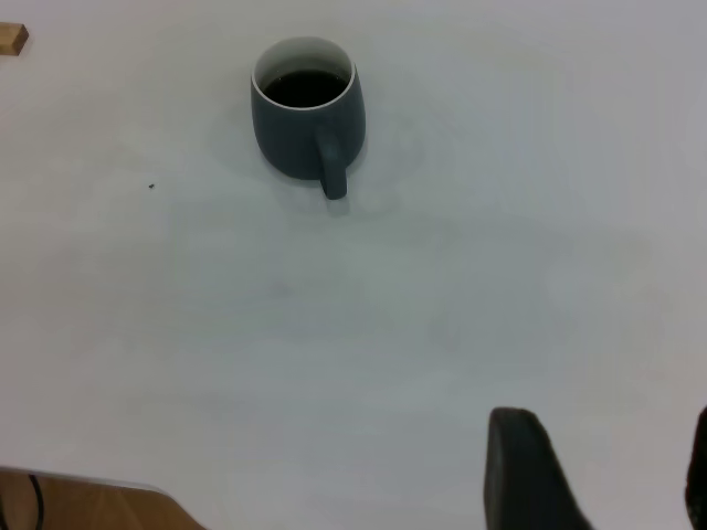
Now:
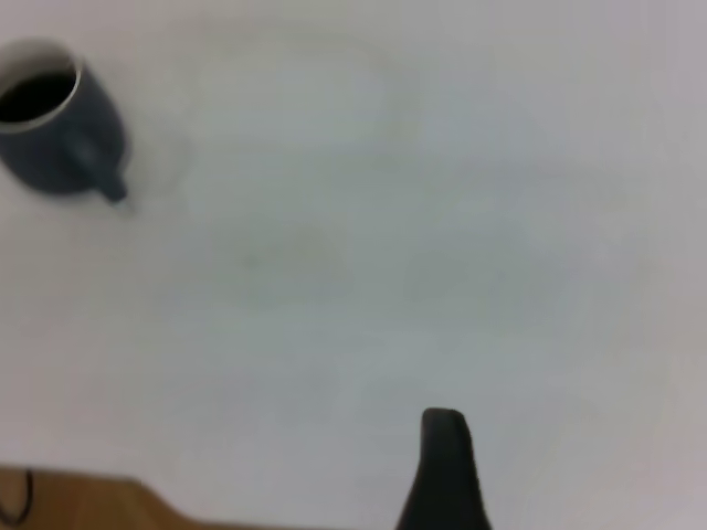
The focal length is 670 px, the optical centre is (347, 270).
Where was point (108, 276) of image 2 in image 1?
[143, 298]
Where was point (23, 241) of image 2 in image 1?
[65, 261]
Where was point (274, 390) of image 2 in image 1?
[297, 416]
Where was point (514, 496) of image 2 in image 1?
out of view
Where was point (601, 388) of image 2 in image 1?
[619, 431]
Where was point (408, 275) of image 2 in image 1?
[431, 311]
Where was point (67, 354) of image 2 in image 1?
[100, 371]
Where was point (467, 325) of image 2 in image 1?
[488, 362]
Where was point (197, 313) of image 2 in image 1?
[226, 337]
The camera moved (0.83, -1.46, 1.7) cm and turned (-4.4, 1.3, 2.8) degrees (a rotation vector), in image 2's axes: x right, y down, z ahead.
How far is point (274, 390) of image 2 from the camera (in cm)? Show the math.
In image 1: (297, 416)
Lens distortion: small
Corrected for the turn = (297, 416) rotated by (4.4, -1.3, -2.8) degrees = (288, 366)
Parallax in y = 366 - 390 = -24 px
Pixels from centre = 366 - 270 = 96 px
Depth = (focal length * move down - pixels from centre * move ahead) / parallax = (670 * (-1.46) - 96 * 1.7) / (-24) = (-978.2 - 163.2) / (-24) = -1141.4 / (-24) = 47.6 cm
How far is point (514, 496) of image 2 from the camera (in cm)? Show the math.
In image 1: out of view, so can't triangulate
Depth by eye ≈ 44.0 cm
